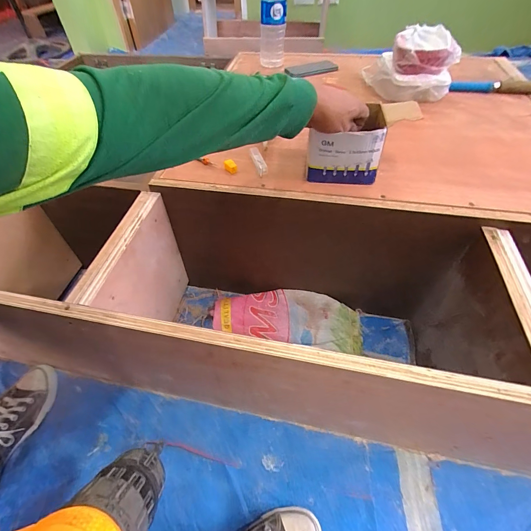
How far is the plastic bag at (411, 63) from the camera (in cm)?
75.0
